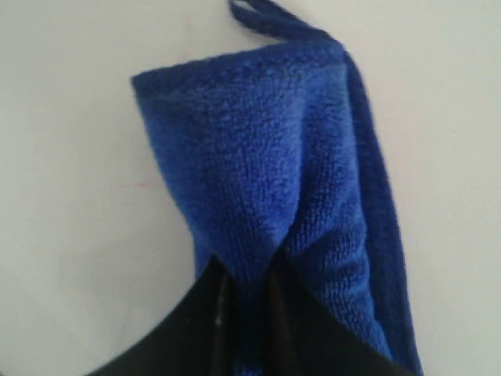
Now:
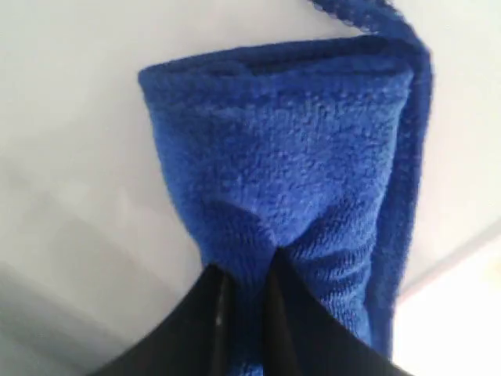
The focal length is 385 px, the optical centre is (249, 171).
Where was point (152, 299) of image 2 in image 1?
out of view
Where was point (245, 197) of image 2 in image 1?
moved
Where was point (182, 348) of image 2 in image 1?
on the gripper
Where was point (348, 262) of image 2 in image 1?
moved
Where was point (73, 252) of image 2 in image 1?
out of view
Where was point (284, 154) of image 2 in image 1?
moved
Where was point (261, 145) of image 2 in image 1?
moved
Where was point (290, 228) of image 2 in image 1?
moved
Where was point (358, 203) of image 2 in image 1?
moved
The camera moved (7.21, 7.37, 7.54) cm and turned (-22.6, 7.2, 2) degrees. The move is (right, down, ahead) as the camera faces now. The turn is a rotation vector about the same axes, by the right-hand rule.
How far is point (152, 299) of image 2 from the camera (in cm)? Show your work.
Match in image 1: out of view, so can't triangulate
Estimated depth ≈ 14.3 cm
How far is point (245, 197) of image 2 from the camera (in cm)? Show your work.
Match in image 1: it moved, so can't triangulate
Estimated depth ≈ 10.3 cm
